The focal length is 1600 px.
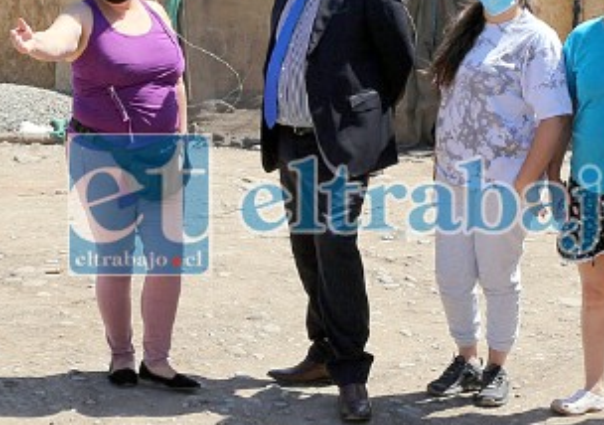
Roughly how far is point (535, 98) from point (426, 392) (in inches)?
53.4

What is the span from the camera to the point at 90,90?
5881 millimetres

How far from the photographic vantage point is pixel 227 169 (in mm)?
10912

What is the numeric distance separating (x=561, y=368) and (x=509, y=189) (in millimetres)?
1284

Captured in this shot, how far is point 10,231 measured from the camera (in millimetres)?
8814

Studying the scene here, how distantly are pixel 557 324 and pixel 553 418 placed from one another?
4.78ft

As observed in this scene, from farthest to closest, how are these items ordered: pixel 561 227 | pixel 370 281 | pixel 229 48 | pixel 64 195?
pixel 229 48 → pixel 64 195 → pixel 370 281 → pixel 561 227

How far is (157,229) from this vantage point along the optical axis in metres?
6.05

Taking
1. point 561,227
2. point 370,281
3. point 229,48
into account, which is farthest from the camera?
point 229,48

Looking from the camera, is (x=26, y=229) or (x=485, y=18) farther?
(x=26, y=229)

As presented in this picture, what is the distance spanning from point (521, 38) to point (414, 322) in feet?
6.91

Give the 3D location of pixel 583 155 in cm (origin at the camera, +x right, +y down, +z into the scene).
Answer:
(100, -20, 564)

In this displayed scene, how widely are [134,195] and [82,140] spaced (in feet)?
0.95

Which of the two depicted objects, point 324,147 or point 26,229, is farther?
point 26,229

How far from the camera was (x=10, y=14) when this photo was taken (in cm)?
1450

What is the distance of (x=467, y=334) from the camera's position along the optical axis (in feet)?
20.1

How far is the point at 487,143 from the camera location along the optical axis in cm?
574

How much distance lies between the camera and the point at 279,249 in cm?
876

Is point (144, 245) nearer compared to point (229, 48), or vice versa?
point (144, 245)

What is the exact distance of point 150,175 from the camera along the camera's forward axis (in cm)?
599

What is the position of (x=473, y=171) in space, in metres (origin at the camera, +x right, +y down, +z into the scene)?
(0.62, -0.15, 5.77)

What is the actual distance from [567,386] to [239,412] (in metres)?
1.37

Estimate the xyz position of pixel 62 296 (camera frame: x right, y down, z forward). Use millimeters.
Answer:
(-1088, 381, 7460)
